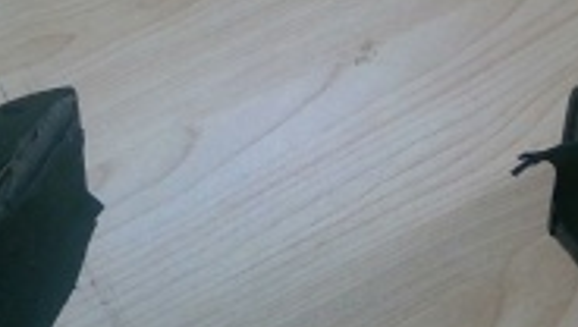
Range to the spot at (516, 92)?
Approximately 27.5 cm
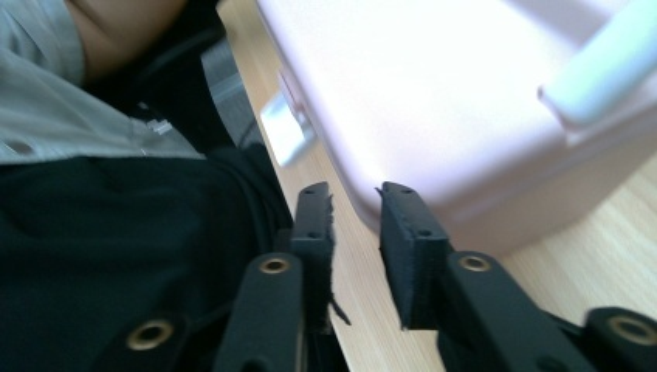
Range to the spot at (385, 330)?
Approximately 23.2 cm
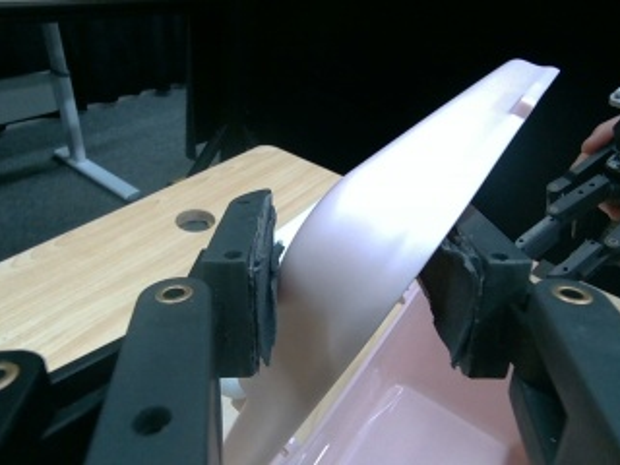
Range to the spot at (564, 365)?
Approximately 5.9 cm
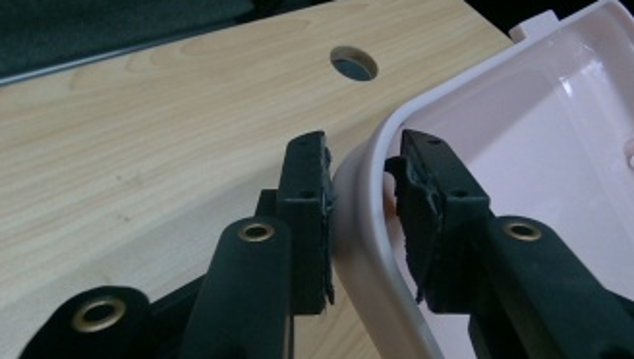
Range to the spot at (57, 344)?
Approximately 5.6 cm
